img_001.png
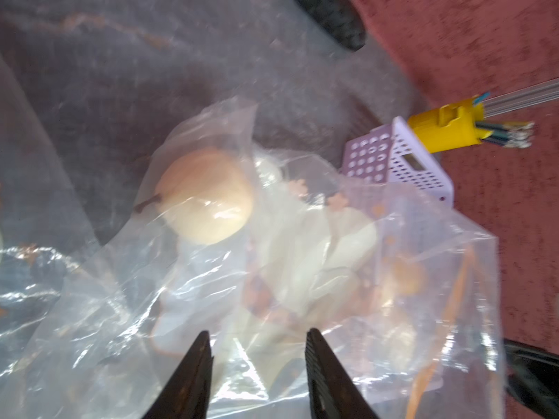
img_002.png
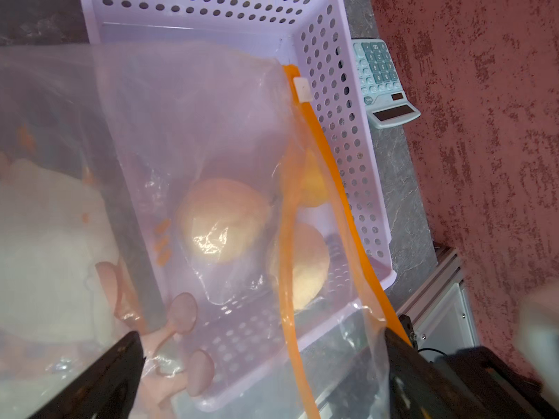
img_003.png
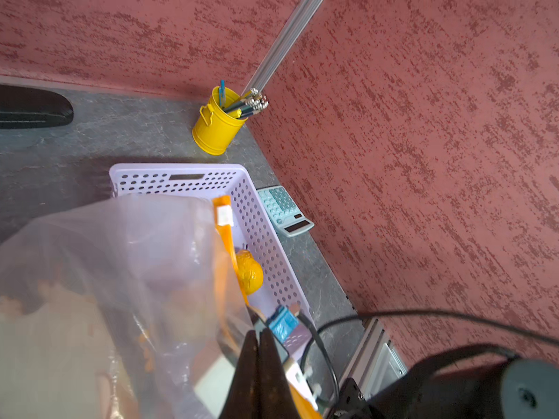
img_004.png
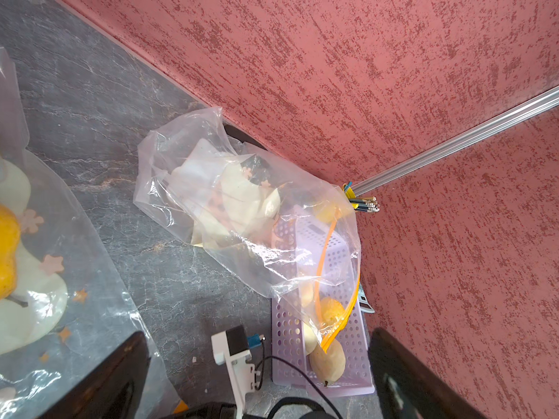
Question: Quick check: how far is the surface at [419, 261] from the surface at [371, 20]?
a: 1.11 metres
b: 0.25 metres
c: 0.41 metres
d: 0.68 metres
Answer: d

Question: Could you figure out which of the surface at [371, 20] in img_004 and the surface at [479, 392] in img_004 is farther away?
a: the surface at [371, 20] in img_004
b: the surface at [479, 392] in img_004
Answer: b

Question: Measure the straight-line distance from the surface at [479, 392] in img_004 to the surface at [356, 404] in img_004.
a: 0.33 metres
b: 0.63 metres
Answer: a

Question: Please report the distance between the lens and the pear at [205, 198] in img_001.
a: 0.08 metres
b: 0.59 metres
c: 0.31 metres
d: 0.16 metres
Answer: d

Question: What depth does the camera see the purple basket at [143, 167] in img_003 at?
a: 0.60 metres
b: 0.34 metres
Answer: b

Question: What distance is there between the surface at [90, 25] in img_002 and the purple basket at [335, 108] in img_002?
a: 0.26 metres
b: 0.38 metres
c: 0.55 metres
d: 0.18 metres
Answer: a

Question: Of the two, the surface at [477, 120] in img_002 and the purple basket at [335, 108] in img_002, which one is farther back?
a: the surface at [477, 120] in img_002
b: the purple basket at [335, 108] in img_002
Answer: a

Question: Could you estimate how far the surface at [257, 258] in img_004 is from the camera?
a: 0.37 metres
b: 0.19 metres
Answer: a

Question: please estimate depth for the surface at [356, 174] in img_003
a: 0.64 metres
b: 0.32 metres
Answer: a

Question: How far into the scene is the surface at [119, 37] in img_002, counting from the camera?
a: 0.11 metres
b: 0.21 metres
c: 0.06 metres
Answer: b

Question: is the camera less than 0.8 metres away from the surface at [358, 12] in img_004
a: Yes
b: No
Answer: a

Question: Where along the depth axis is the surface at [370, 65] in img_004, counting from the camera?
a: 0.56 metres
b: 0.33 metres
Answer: a

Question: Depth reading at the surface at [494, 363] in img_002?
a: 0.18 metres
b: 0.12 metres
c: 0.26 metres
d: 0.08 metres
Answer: b

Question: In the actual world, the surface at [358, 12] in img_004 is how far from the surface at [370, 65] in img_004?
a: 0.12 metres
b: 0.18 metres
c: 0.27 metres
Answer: a

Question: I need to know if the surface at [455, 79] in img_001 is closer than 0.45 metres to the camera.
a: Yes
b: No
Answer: b

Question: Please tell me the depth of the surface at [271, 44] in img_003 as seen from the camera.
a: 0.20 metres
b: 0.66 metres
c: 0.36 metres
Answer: b

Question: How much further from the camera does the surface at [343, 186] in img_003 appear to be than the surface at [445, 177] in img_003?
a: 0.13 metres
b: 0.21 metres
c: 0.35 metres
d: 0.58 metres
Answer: a

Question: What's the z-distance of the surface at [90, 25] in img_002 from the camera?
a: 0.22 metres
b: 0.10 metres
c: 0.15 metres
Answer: c

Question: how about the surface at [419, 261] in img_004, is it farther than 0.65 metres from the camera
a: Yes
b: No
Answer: a

